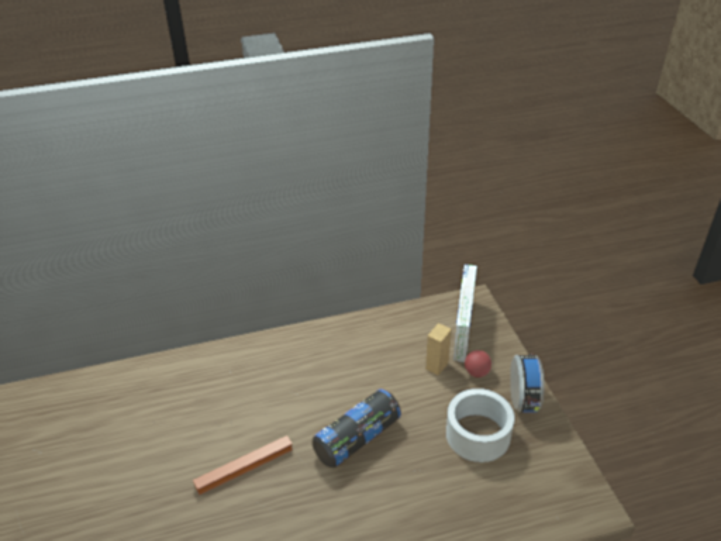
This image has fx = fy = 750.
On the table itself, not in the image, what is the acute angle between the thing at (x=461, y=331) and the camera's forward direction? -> 12 degrees
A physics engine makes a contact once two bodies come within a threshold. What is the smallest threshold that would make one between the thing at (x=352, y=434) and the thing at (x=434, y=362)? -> 10 cm
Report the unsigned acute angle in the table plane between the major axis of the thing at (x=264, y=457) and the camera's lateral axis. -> 31 degrees
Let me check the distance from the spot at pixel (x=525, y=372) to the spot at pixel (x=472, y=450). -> 14 cm
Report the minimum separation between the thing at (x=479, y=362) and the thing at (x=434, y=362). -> 3 cm
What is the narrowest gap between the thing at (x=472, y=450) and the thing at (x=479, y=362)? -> 5 cm
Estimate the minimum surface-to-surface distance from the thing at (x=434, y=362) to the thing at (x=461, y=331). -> 1 cm
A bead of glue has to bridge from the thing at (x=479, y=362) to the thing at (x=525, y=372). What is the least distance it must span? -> 3 cm
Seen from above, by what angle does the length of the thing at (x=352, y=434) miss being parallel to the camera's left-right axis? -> 42 degrees
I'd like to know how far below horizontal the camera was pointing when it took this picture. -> 41 degrees
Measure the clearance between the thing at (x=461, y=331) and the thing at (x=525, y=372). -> 8 cm
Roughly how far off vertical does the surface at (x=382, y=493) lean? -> 90 degrees
